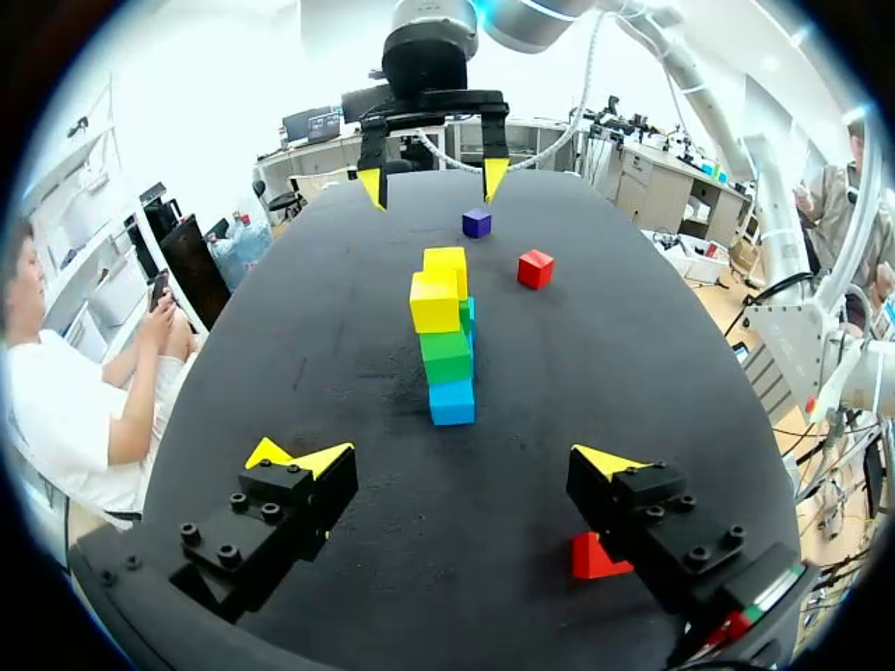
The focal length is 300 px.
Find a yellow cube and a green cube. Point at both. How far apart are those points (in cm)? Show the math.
Yellow cube: at (434, 290), depth ~ 18.5 cm
Green cube: at (445, 350), depth ~ 19.0 cm
Offset across the image ~ 3.9 cm
Depth offset = 19.0 - 18.5 = 0.5 cm
Total distance = sqrt(offset across the image**2 + depth offset**2) = sqrt(3.9**2 + 0.5**2) = 3.9 cm
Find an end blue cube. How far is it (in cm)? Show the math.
Location: (452, 399)
Edge pixels: (431, 407), (474, 401)
Apparent span = sqrt((474 - 431)**2 + (407 - 401)**2) = 43 px
Actual span ~ 2.9 cm
Distance from the camera = focal length * actual span / apparent span = 300 * 2.9 / 43 = 20.2 cm
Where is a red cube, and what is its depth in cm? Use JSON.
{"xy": [536, 266], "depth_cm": 30.6}
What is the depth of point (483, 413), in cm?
22.6
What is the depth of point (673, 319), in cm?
29.4
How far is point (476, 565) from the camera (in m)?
0.148
